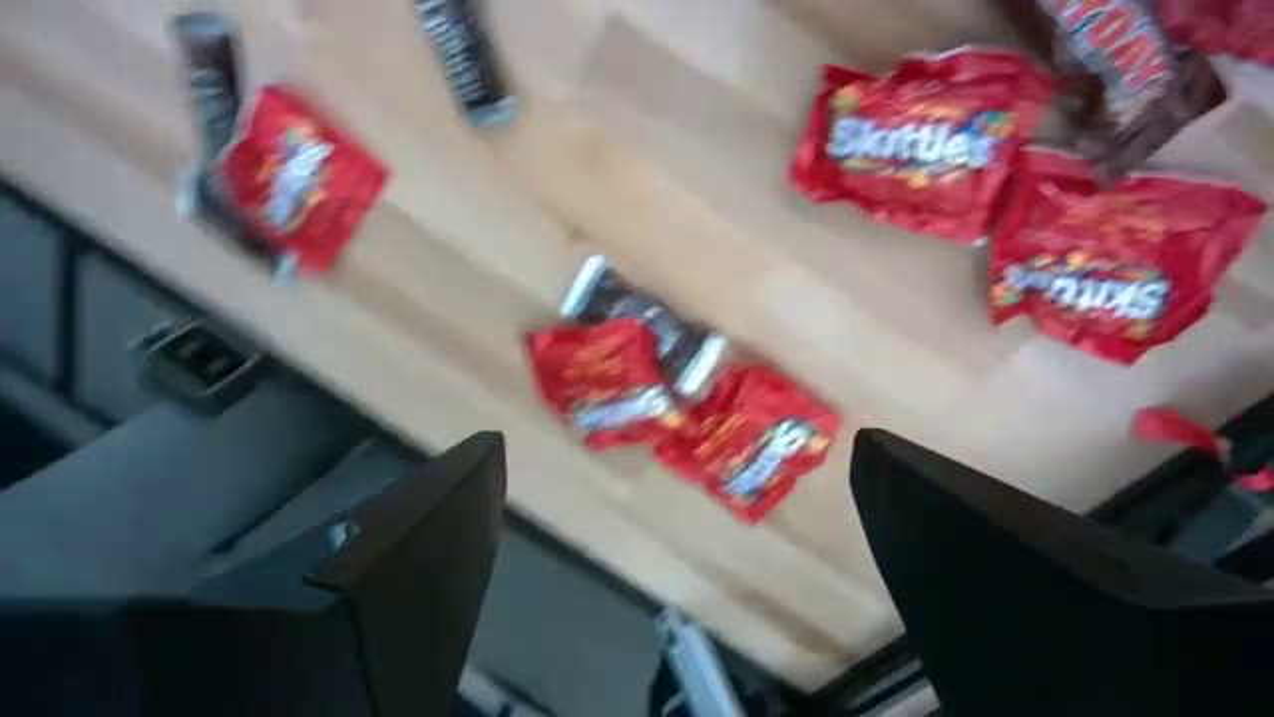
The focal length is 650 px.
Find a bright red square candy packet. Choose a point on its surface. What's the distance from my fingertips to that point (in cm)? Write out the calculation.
Where the fingertips would meet: at (698, 467), depth ≈ 10.9 cm
Bright red square candy packet: at (912, 138), depth ≈ 23.1 cm
Ahead = object depth − fingertip depth = 23.1 − 10.9 = 12.2 cm
Right of the fingertips ≈ 8.9 cm
Down from the fingertips ≈ -9.7 cm
Distance = √(ahead² + right² + down²) = √(12.2² + 8.9² + (-9.7)²) = 17.9 cm
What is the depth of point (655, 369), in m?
0.310
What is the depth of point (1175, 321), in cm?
23.6
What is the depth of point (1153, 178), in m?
0.221
